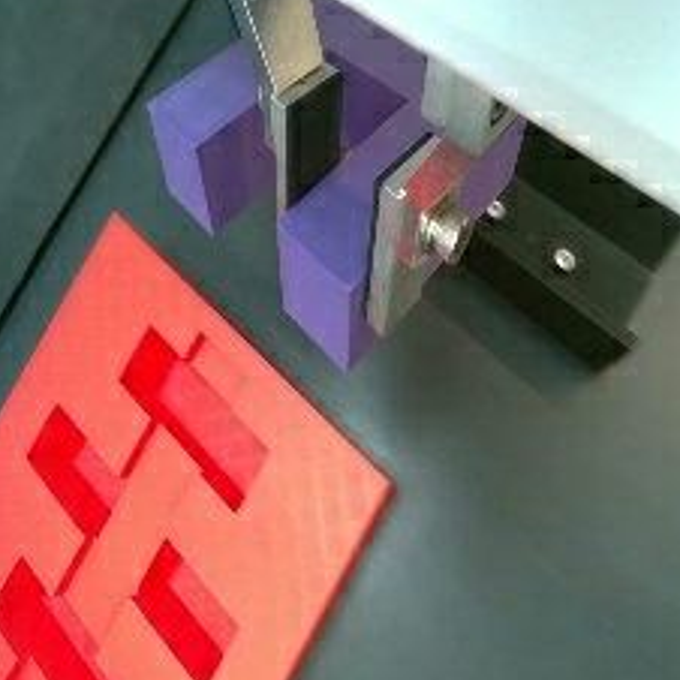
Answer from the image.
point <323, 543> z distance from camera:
10 in.
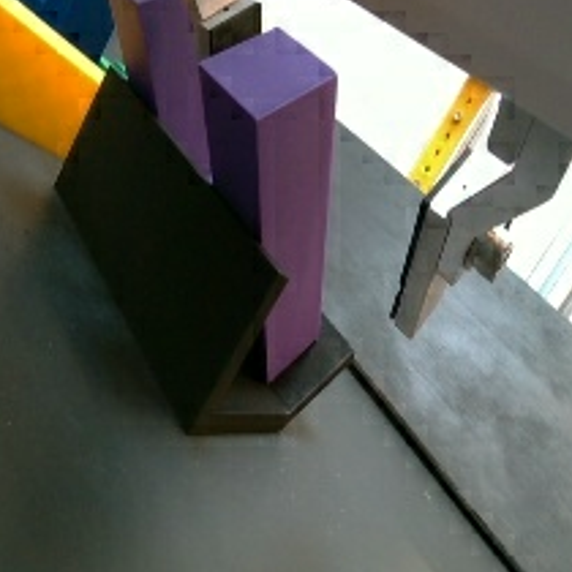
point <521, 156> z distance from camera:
4 in.
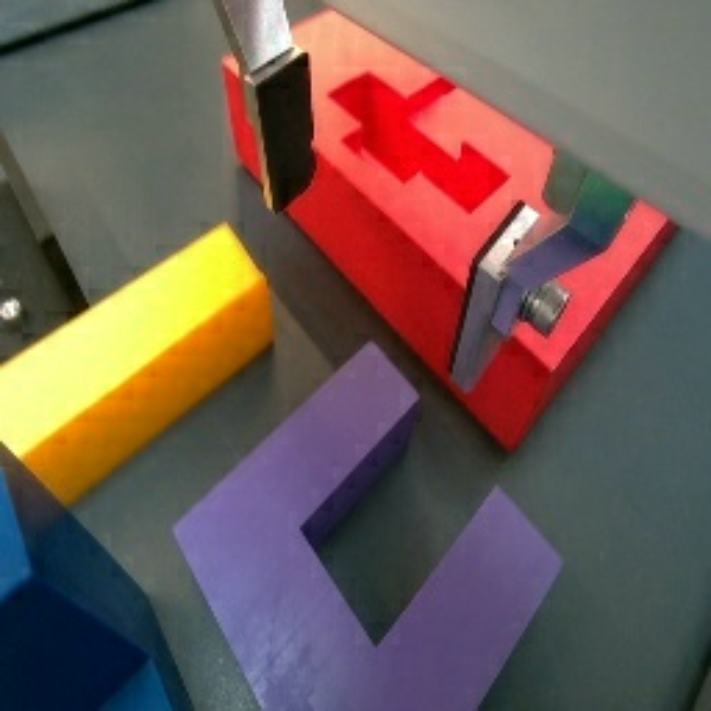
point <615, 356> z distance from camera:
9 in.
